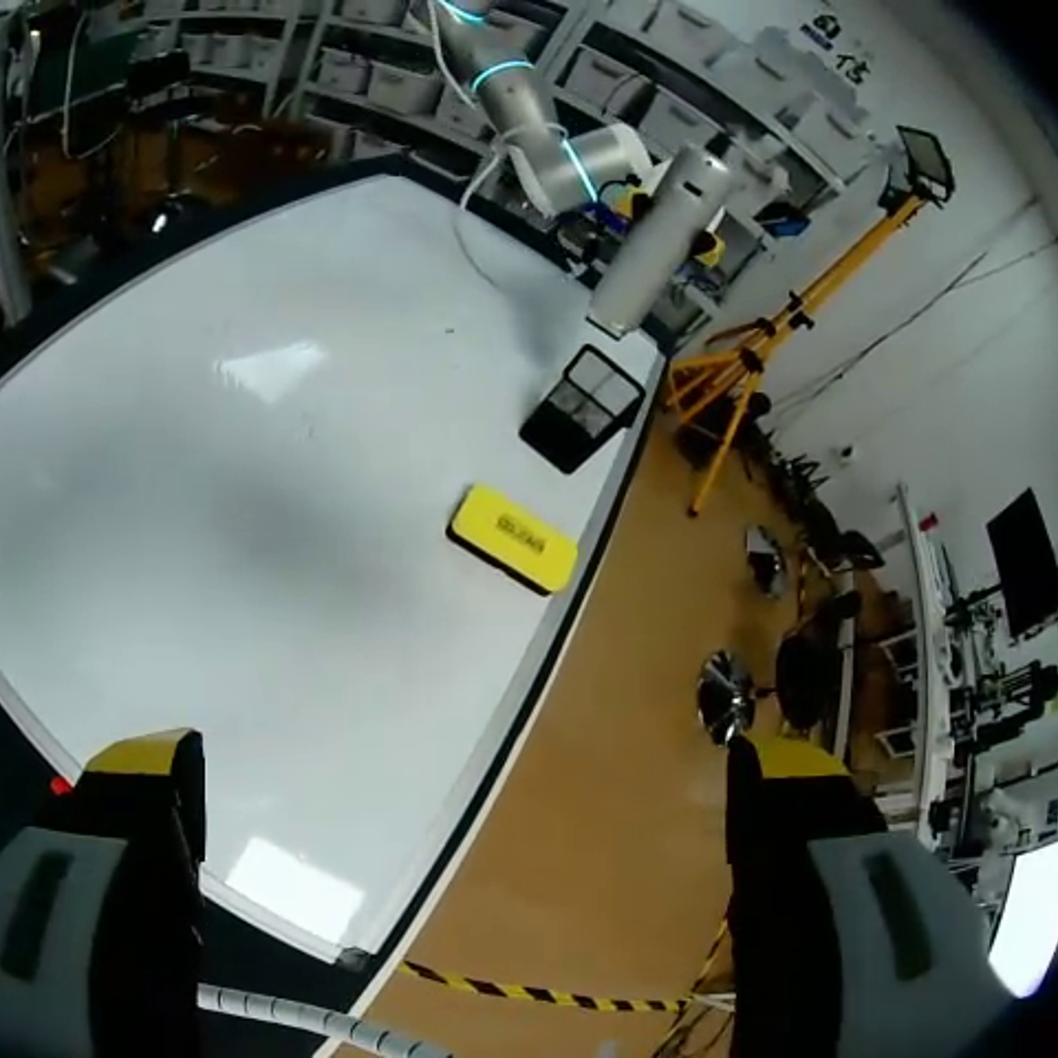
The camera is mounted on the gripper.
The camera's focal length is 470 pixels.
depth from camera for the yellow eraser Answer: Approx. 38.0 cm.
How long would the yellow eraser be if I held it up to a ruler? Answer: Approx. 10.9 cm.
